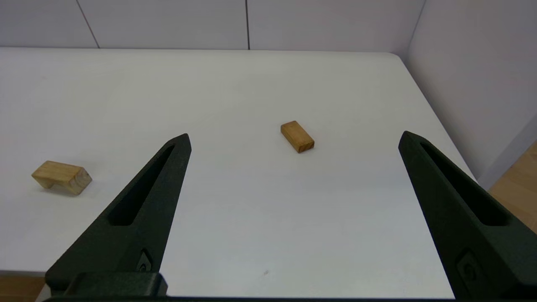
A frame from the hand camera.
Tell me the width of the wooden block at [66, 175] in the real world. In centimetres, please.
3.3
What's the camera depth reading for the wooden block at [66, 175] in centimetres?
36.1
